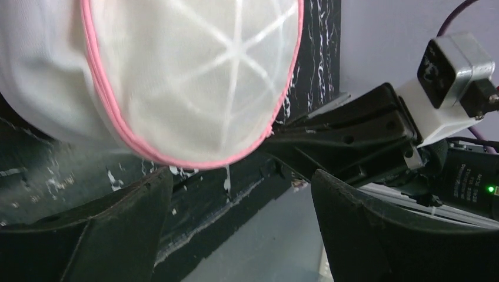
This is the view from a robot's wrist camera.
Based on this wrist cam shot, is the bag at pixel (x=151, y=76) left of where the TCP is now? Return a boolean.
true
how far forward must the claw go to be level with the bag at pixel (x=151, y=76)
A rough figure will do.
about 1 inch
